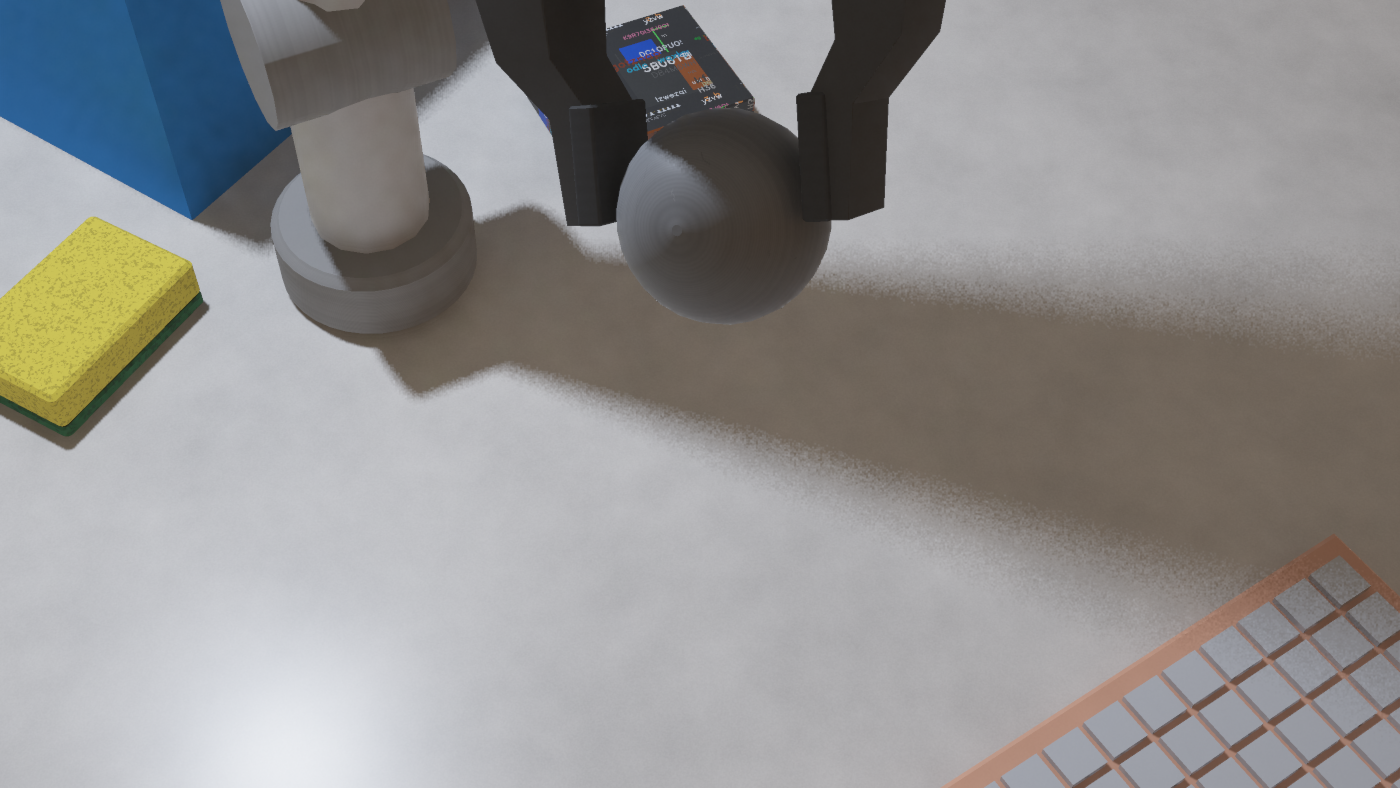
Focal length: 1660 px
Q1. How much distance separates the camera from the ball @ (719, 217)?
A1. 30.8 cm

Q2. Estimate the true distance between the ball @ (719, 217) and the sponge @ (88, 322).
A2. 44.3 cm

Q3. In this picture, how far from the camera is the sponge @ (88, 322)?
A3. 67.2 cm

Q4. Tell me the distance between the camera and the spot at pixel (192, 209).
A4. 74.0 cm

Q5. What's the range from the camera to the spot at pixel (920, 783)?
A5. 58.8 cm

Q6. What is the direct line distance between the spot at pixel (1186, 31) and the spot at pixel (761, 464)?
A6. 35.4 cm

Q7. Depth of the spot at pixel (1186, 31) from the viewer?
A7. 84.4 cm

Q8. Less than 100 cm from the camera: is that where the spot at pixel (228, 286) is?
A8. yes

